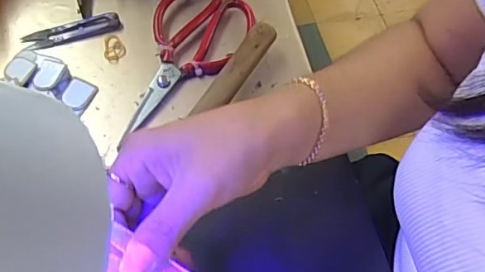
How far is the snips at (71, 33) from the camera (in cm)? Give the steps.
Endpoints: (23, 44), (120, 20)
Real span ~ 10.3 cm
Span in pixels = sqrt((120 - 23)**2 + (44 - 20)**2) = 100 px
Focal length ~ 490 px
Depth = focal length * real span / span in pixels = 490 * 10.3 / 100 = 50.5 cm
